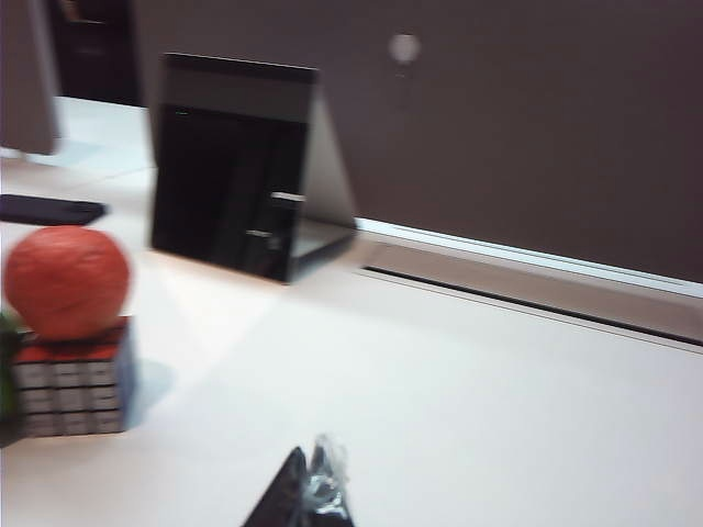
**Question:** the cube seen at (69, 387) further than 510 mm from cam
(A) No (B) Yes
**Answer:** A

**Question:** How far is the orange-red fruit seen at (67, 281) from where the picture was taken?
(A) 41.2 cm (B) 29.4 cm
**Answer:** B

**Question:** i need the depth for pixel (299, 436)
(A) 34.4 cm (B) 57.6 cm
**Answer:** A

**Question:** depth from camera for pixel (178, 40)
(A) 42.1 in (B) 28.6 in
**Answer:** B

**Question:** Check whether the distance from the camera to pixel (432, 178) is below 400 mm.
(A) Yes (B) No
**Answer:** B

